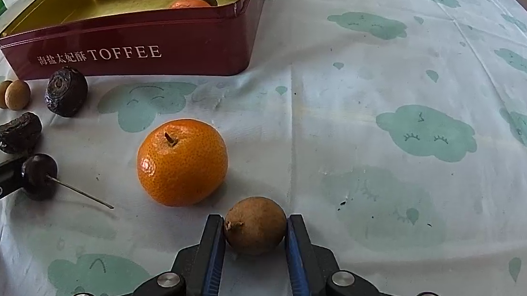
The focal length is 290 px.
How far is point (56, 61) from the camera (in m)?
0.190
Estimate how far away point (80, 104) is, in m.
0.178
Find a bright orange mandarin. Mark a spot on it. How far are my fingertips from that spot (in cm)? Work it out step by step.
Where the fingertips would meet: pixel (256, 230), depth ≈ 12.9 cm
Bright orange mandarin: pixel (183, 160), depth ≈ 11.8 cm
Ahead = object depth - fingertip depth = 11.8 - 12.9 = -1.1 cm
Right of the fingertips ≈ -3.0 cm
Down from the fingertips ≈ -3.2 cm
Total distance = √(ahead² + right² + down²) = √((-1.1)² + (-3.0)² + (-3.2)²) = 4.5 cm
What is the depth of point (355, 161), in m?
0.148
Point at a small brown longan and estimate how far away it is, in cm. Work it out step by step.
Position in the image: (256, 222)
Edge pixels: (224, 225), (286, 225)
Size in pixels = 286 - 224 = 62 px
Real size ≈ 2.5 cm
Distance from the camera = focal length × real size / size in pixels = 290 × 2.5 / 62 = 11.7 cm
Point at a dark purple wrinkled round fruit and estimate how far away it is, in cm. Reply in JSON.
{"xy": [40, 167], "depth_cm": 13.3}
